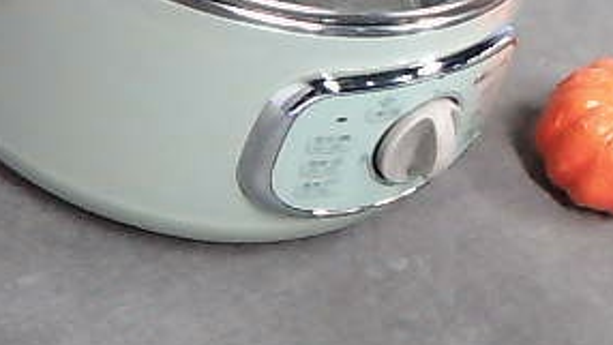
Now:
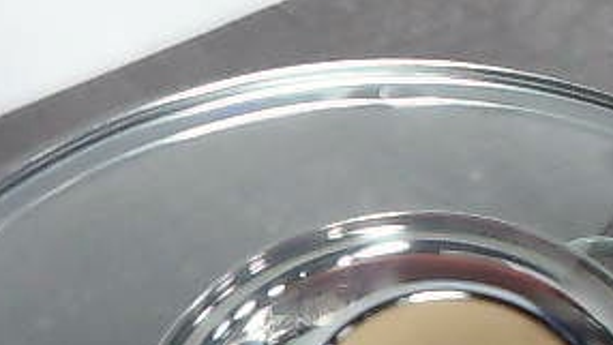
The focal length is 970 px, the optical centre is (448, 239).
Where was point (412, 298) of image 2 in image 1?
out of view
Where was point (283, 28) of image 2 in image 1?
out of view
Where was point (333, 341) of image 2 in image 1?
out of view
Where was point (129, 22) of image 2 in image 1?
out of view
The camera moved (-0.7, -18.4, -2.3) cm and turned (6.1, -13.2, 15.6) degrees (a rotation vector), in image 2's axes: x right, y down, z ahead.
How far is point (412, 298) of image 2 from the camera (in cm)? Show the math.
Match in image 1: out of view, so can't triangulate
Estimated depth ~ 12.5 cm
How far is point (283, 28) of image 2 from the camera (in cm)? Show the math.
Match in image 1: out of view, so can't triangulate
Estimated depth ~ 85.7 cm
